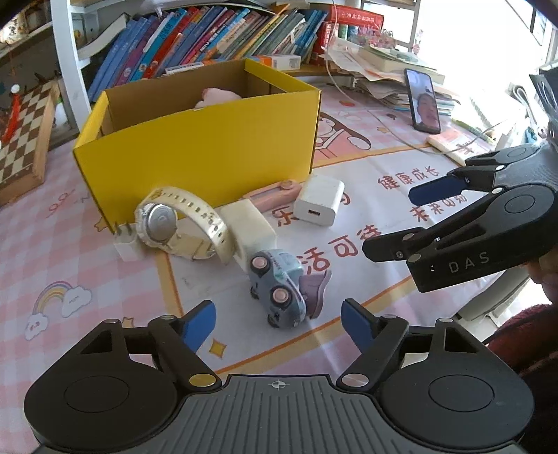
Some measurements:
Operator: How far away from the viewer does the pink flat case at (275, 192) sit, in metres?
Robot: 0.276 metres.
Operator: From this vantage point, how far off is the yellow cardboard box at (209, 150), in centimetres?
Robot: 22.1 centimetres.
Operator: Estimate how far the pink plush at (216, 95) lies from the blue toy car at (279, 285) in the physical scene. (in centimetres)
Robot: 29.1 centimetres.
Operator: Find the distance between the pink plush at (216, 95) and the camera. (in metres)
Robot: 0.320 metres.
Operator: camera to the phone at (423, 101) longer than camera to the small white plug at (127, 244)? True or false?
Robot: True.
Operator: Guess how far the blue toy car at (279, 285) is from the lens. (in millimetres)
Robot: 173 millimetres.
